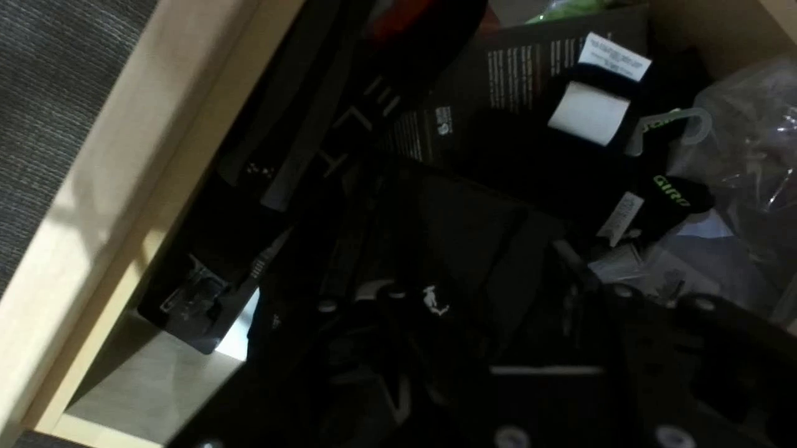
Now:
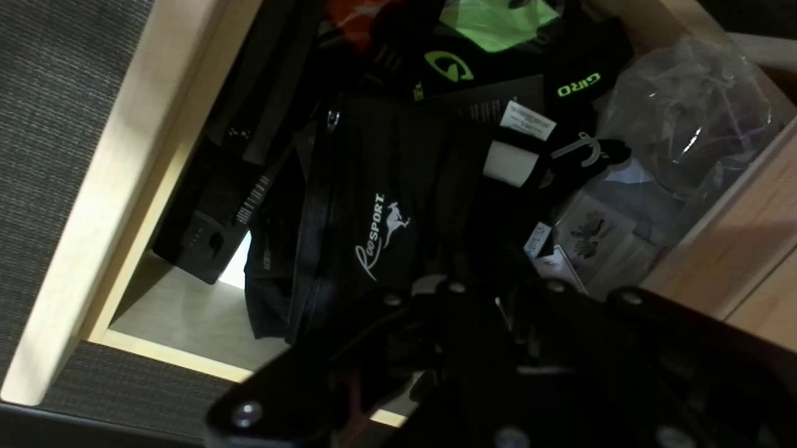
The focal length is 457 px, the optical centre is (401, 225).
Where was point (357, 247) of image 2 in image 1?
hidden
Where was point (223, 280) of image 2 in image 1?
[220, 350]
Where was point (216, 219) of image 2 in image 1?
[217, 273]
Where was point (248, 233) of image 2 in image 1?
[255, 294]
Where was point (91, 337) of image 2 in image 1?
[39, 425]
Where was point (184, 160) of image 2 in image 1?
[191, 186]
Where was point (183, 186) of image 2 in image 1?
[182, 230]
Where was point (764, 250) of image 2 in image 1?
out of view
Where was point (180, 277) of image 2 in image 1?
[169, 345]
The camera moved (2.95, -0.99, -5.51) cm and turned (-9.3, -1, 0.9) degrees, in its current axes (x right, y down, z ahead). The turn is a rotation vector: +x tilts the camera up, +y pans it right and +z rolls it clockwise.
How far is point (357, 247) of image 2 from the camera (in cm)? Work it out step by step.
In image 1: hidden, so can't triangulate
Estimated depth: about 28.8 cm
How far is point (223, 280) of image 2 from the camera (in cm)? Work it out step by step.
In image 1: (220, 350)
Lens distortion: small
With the camera's turn undone = (220, 350) rotated by (9.3, 1, -0.9) degrees = (236, 275)
Parallax in x = 236 - 223 = 13 px
Pixels from centre = 236 - 401 = -165 px
Depth = (focal length * move right - pixels from centre * move ahead) / parallax = (457 * 2.95 - (-165) * (-5.51)) / 13 = (1348.15 - 909.15) / 13 = 439 / 13 = 33.8 cm
